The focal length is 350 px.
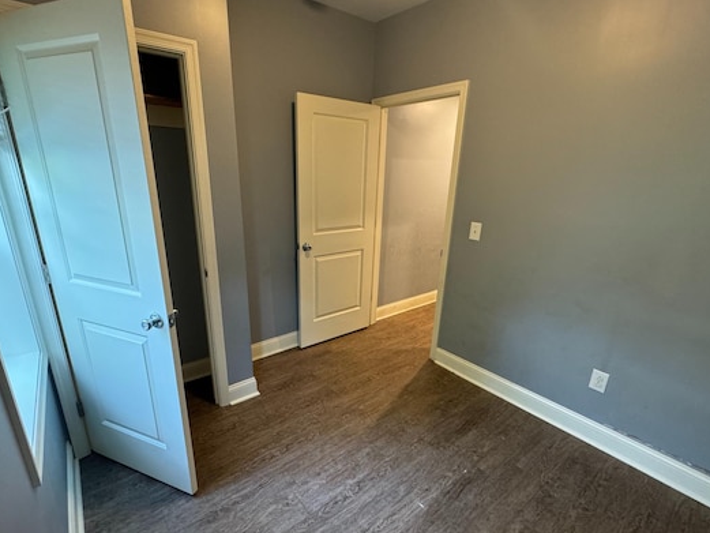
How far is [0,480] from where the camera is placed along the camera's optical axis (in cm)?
76

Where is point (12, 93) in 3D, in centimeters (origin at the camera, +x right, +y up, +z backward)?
(-130, 65, -131)

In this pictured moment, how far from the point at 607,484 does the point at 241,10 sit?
11.1ft

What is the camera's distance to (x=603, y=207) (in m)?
1.86

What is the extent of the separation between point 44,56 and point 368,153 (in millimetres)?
2110

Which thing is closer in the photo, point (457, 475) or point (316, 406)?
point (457, 475)

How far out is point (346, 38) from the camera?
8.97ft

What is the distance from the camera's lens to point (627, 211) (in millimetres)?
1786

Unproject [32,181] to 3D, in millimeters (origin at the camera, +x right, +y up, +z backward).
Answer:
(-1311, 338, -1381)

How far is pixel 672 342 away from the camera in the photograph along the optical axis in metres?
1.71

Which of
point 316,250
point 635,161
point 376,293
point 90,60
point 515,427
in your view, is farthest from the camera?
point 376,293

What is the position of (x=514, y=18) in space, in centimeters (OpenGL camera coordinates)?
(90, 141, -208)

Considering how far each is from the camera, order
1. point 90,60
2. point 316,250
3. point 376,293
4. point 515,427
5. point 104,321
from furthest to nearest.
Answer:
point 376,293, point 316,250, point 515,427, point 104,321, point 90,60

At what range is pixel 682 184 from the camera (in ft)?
5.33

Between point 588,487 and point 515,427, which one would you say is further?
point 515,427

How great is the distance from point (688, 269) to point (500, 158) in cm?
110

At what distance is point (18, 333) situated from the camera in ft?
4.83

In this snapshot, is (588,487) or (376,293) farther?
(376,293)

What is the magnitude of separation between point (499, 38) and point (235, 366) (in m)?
2.58

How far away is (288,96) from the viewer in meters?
2.52

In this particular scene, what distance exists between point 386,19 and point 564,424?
313 centimetres

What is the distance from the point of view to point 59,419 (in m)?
1.59

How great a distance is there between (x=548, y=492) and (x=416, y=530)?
2.36 ft
